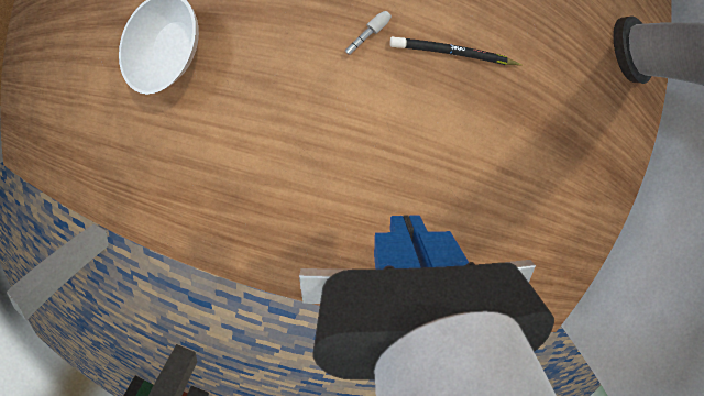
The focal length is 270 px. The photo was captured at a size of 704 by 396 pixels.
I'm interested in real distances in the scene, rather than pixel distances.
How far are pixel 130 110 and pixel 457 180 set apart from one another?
356 millimetres

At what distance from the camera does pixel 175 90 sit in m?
0.217

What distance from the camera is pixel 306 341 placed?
1.350 m

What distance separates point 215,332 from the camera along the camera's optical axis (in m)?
1.354

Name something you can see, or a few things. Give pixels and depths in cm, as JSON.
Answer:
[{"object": "bowl", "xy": [157, 44], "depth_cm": 19.4}, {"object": "pen", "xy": [451, 50], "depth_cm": 20.0}, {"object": "plug", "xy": [370, 30], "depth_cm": 19.5}]

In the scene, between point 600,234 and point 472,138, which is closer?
point 472,138

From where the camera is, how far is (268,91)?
0.222 m

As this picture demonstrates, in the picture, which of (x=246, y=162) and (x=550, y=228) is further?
(x=550, y=228)

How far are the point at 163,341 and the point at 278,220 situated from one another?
78.86 inches

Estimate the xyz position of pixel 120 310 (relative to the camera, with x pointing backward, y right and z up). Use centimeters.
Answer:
(-135.8, -167.9, -81.7)

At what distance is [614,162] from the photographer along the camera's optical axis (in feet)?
0.788

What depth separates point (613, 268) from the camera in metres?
0.313

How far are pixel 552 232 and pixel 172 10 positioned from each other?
0.484 m

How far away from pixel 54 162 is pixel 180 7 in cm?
32.9

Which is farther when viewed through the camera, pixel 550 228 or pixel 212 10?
pixel 550 228

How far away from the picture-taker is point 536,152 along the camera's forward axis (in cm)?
24.0

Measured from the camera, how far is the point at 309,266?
286mm

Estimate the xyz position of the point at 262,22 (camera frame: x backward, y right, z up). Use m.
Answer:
(-0.198, -0.079, 0.155)
